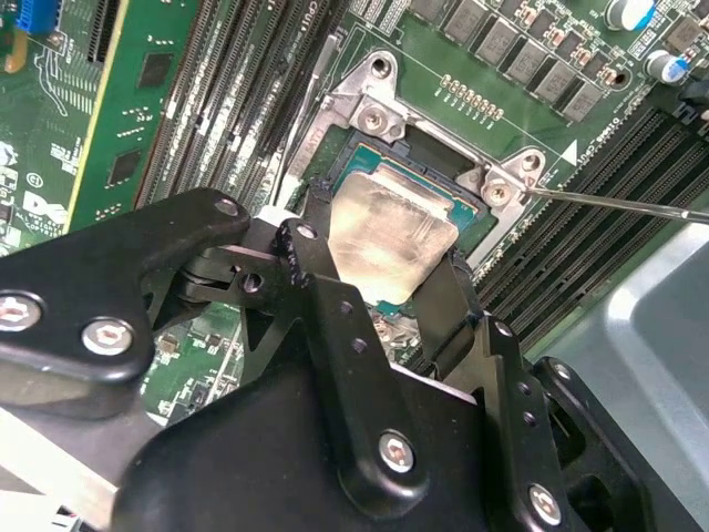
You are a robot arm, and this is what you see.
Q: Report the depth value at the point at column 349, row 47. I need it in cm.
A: The depth is 12.2 centimeters.
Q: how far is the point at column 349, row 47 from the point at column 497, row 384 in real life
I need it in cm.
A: They're about 9.6 centimeters apart.
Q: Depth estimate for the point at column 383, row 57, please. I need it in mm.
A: I'd estimate 122 millimeters.
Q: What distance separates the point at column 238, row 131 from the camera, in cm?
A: The camera is 13.4 centimeters from the point at column 238, row 131.
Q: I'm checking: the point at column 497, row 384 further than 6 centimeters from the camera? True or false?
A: True.
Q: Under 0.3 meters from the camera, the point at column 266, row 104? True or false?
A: True.
